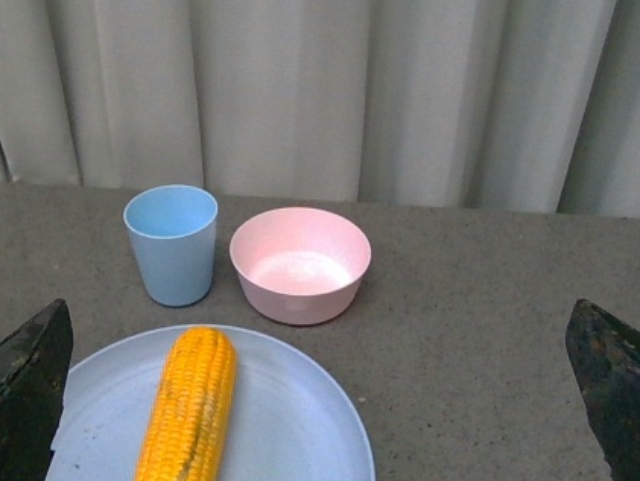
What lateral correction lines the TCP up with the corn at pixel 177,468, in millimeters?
Left by 53mm

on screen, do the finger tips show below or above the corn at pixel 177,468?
Above

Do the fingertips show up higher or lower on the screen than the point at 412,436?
Higher

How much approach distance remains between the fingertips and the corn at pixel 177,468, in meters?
0.132m

